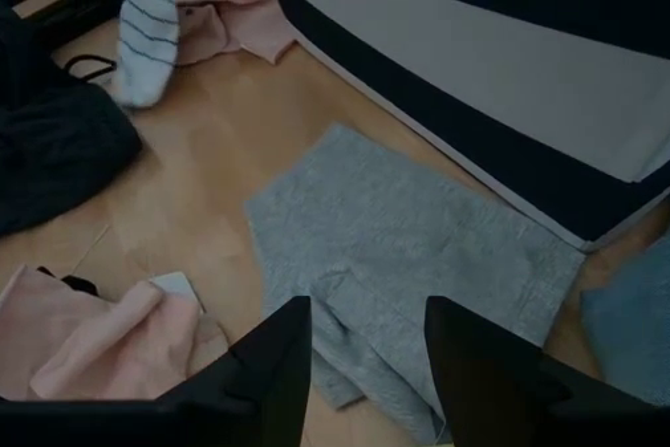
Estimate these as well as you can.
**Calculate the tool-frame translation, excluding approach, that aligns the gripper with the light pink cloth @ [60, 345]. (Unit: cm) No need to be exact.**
17 cm to the left, 9 cm down

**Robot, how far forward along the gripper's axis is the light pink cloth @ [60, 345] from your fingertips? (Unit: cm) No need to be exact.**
12 cm

